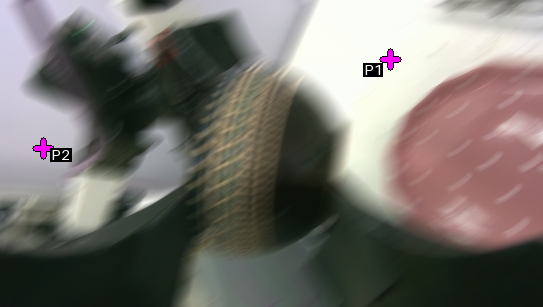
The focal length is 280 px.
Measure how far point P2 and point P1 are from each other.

735 millimetres

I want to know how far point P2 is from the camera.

615 millimetres

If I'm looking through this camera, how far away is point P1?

448 millimetres

